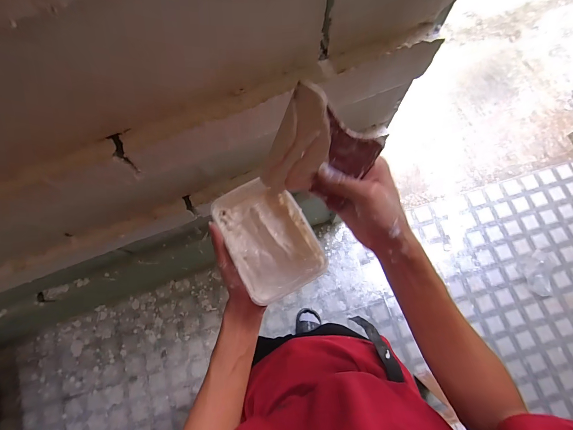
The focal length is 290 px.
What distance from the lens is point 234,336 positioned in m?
0.39

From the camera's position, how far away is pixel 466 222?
1.51m

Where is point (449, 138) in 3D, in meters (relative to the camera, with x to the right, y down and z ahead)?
(0.902, -0.419, 1.624)

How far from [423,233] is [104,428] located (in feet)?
5.88

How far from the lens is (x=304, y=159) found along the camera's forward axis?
0.32 m

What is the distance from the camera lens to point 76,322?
55.24 inches

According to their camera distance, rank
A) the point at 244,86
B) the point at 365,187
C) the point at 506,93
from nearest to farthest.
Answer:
the point at 365,187 < the point at 244,86 < the point at 506,93

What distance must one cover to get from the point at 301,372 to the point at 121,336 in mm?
1365

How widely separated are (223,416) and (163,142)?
1.247 ft

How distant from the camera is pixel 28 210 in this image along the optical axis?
0.53m

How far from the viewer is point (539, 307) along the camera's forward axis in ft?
4.64

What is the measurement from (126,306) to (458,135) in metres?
1.99

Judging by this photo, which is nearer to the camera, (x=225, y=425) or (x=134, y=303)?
(x=225, y=425)

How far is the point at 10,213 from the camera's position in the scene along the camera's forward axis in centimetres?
53.0

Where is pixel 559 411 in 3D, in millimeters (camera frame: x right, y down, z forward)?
(1190, 857, 1265)

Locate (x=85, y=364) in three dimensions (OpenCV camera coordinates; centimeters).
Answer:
(-96.6, 71.9, 135.2)

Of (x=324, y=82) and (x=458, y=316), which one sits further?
(x=324, y=82)

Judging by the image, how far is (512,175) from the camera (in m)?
1.56

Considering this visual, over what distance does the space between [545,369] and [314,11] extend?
1.79 m

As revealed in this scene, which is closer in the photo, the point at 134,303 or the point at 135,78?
the point at 135,78

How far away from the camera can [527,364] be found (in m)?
1.34

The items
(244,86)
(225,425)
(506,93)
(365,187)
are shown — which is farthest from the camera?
(506,93)

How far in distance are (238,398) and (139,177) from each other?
1.227ft
